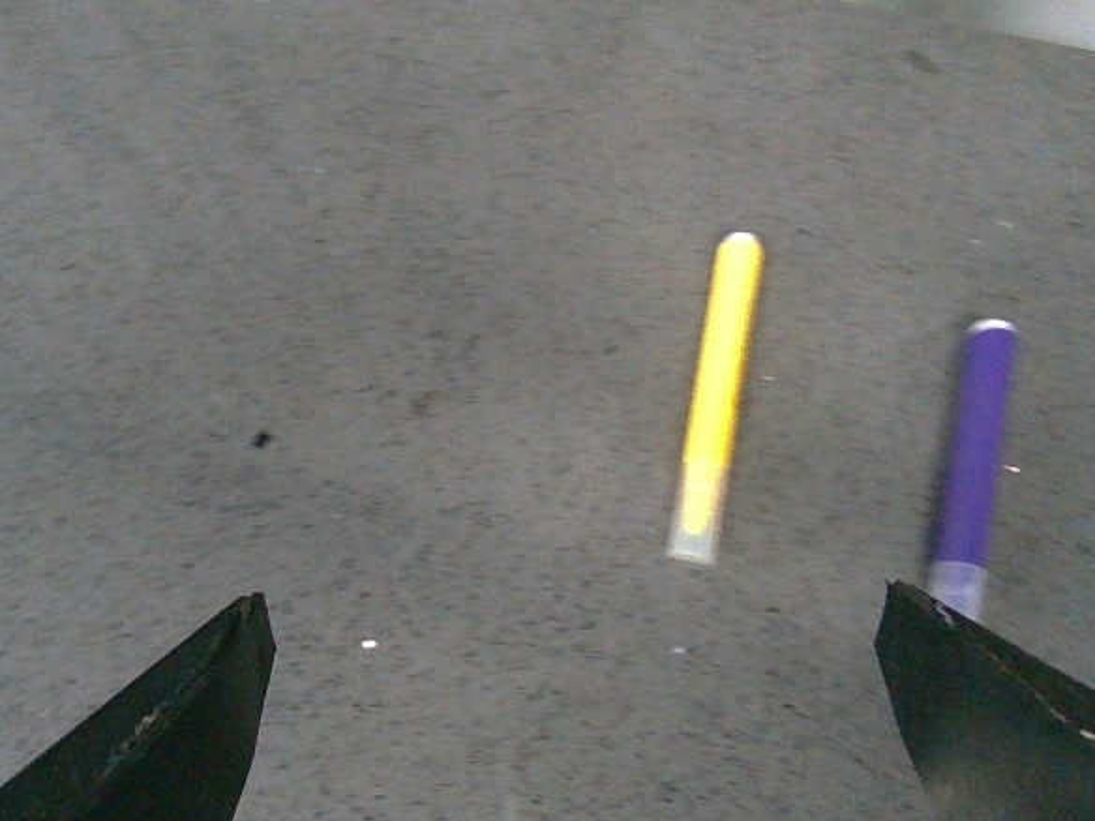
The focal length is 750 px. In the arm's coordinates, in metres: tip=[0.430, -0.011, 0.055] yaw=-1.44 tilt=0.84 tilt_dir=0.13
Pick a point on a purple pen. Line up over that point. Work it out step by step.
Purple pen: pixel (959, 561)
Going straight down, the gripper lands at: (507, 670)
Gap right in the image ~ 0.149 m
Gap up in the image ~ 0.037 m
Image right, in the arm's axes = (cos(yaw), sin(yaw)) = (cos(-1.44), sin(-1.44)) = (0.130, -0.991)
Image up, in the arm's axes = (-sin(yaw), cos(yaw)) = (0.991, 0.130)
Move = gap right * image right + gap up * image up = 0.149 * (0.130, -0.991) + 0.037 * (0.991, 0.130) = (0.056, -0.143) m
Goal = tip + move = (0.430, -0.011) + (0.056, -0.143) = (0.486, -0.154) m
Distance to move = sqrt(0.056**2 + (-0.143)**2) = 0.154 m
Lined up already (within 0.02 m)? 0.154 >= 0.02, so no
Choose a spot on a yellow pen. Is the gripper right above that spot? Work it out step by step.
Yellow pen: pixel (739, 257)
Going straight down, the gripper lands at: (507, 670)
Gap right in the image ~ 0.080 m
Gap up in the image ~ 0.143 m
Image right, in the arm's axes = (cos(yaw), sin(yaw)) = (cos(-1.44), sin(-1.44)) = (0.130, -0.991)
Image up, in the arm's axes = (-sin(yaw), cos(yaw)) = (0.991, 0.130)
Move = gap right * image right + gap up * image up = 0.080 * (0.130, -0.991) + 0.143 * (0.991, 0.130) = (0.152, -0.061) m
Goal = tip + move = (0.430, -0.011) + (0.152, -0.061) = (0.582, -0.072) m
Distance to move = sqrt(0.152**2 + (-0.061)**2) = 0.164 m
Lined up (within 0.02 m)? 0.164 >= 0.02, so no
